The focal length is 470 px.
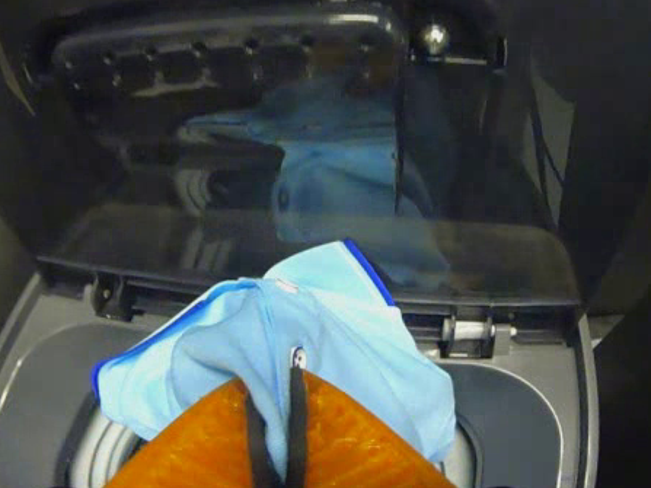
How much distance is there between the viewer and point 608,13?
0.125 metres

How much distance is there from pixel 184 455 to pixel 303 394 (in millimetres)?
42

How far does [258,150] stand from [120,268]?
5.49 inches

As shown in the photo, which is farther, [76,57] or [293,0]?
[76,57]

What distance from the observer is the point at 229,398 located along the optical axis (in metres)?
0.126

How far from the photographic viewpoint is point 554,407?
0.218m

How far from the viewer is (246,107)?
6.89 inches

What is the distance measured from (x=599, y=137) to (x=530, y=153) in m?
0.033

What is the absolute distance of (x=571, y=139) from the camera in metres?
0.174

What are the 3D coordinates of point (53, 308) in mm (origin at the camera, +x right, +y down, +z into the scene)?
(-176, 55, 269)

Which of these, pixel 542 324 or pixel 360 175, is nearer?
pixel 360 175

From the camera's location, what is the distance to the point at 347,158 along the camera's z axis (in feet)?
0.636

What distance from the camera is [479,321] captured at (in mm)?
250

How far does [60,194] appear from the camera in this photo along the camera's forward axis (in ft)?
0.758

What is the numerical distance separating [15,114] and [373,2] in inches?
7.00

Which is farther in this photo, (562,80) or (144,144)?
(144,144)

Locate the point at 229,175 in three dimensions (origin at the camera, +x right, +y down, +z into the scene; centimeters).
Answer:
(-4.4, -3.5, 20.9)
